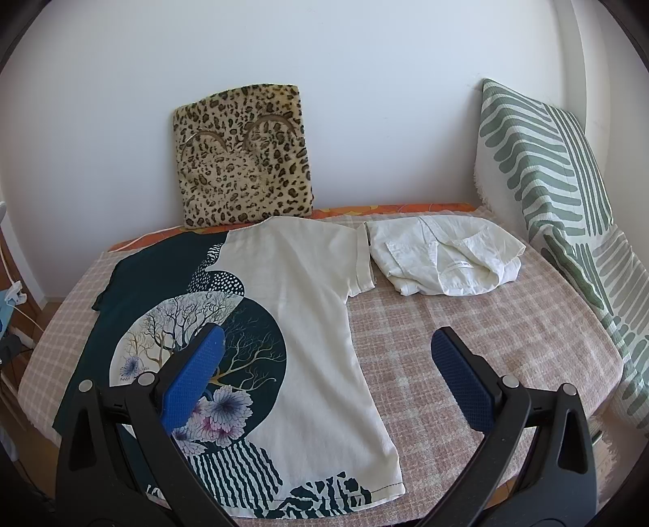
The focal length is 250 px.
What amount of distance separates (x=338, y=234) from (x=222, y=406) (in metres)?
0.380

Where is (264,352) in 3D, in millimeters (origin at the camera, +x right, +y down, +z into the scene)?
(-75, 120, 287)

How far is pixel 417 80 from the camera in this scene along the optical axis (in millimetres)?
544

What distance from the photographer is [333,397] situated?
9.25 inches

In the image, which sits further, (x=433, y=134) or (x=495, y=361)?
(x=433, y=134)

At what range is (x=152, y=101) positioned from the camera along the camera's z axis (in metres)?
0.497

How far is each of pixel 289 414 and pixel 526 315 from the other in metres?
0.363

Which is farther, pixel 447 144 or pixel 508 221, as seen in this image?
pixel 447 144

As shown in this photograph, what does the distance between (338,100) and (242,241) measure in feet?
1.447

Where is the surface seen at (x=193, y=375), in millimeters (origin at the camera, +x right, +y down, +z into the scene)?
(-49, 44, 75)

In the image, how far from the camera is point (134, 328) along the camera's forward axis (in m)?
0.315

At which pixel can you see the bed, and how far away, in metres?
(527, 331), 0.264 metres

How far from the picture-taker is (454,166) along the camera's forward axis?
2.218 feet

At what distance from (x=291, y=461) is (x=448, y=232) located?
1.412ft

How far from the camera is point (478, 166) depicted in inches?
24.77

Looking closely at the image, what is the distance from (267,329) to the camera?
12.59 inches

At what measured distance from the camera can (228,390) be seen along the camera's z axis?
0.790 feet

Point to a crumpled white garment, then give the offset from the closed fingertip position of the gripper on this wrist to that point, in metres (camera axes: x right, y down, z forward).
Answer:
(442, 260), offset (0.185, -0.030, 0.238)

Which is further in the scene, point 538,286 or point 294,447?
point 538,286
